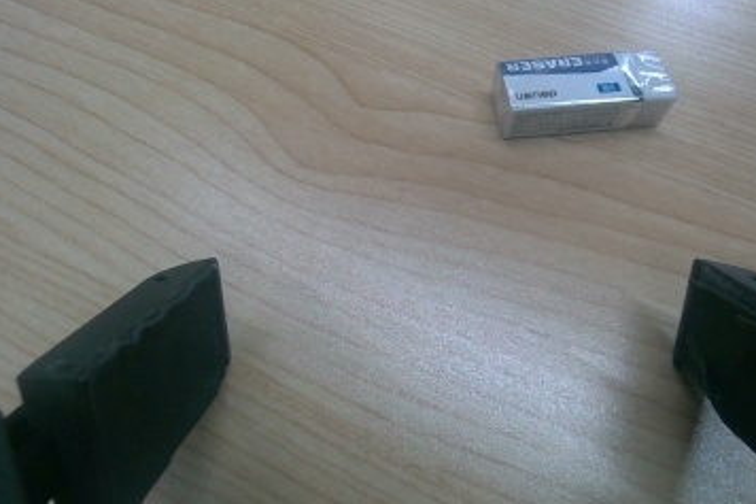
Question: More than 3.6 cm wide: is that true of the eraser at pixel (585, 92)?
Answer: no

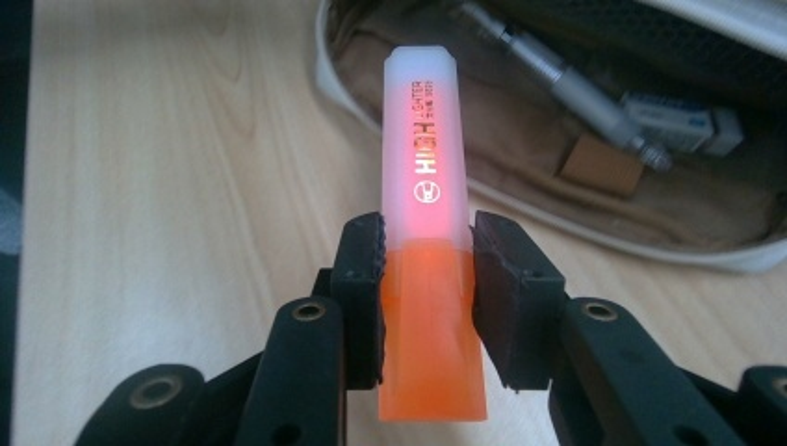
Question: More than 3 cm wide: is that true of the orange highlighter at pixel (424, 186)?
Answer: no

